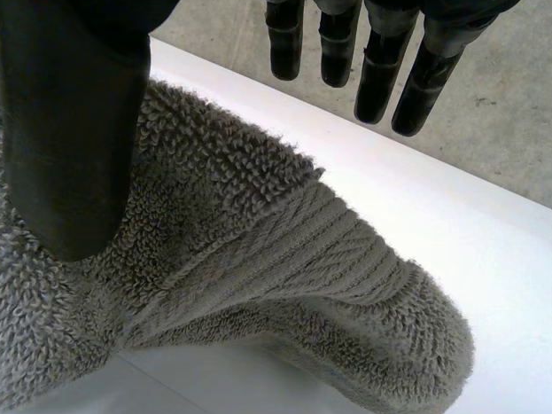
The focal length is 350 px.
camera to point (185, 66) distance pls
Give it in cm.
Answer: 58.7 centimetres
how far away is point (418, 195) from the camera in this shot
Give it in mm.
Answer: 457 millimetres
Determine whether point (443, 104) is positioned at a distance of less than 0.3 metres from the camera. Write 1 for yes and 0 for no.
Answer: 0
